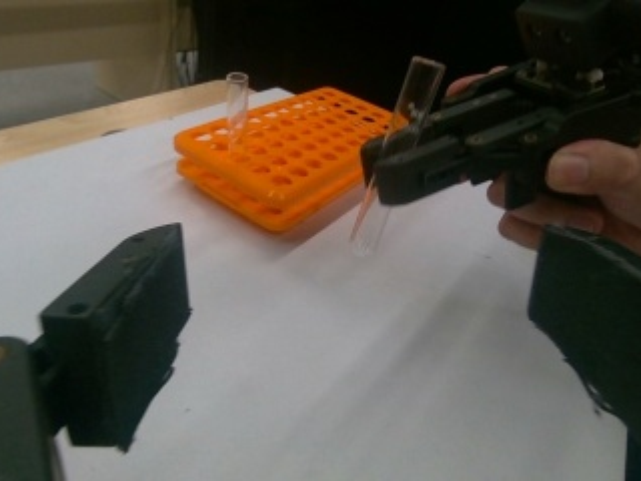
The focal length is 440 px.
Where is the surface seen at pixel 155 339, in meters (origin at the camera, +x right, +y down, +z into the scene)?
(-0.030, 0.018, 0.077)

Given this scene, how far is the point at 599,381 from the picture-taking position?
83mm

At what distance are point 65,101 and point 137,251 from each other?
220.6 cm

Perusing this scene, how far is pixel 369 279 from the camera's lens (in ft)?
1.12

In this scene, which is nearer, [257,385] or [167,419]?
[167,419]

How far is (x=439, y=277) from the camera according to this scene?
358mm

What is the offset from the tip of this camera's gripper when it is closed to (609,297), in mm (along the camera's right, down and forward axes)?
(45, 9, -31)

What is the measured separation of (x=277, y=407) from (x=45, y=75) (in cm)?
240.5

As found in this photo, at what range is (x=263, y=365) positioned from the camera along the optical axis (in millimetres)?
261

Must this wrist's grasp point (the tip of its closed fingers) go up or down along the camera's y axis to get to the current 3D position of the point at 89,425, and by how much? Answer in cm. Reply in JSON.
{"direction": "down", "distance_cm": 2.7}

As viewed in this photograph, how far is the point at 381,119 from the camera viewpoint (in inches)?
18.77

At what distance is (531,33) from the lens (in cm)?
20.9

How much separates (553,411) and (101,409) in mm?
285

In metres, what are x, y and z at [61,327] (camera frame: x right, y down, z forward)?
(-0.037, 0.012, 0.061)

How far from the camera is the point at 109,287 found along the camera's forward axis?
0.07m

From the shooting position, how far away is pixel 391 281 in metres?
0.34

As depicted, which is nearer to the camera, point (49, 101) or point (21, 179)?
point (21, 179)

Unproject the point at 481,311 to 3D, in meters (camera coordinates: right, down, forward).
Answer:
(0.123, 0.054, 0.334)

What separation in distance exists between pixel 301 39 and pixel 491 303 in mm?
1163

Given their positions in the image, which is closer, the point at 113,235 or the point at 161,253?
the point at 161,253

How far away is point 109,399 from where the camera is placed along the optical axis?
0.06 m

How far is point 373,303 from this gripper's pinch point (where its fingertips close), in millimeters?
215

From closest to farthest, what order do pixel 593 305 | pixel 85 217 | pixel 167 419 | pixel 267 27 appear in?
pixel 593 305 → pixel 167 419 → pixel 85 217 → pixel 267 27

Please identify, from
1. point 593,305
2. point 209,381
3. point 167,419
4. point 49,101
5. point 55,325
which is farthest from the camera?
point 49,101

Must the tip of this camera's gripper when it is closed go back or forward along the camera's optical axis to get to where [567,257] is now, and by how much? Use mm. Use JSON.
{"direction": "back", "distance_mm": 20}

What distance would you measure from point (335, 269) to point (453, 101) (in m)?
0.16

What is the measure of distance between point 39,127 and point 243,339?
0.37 meters
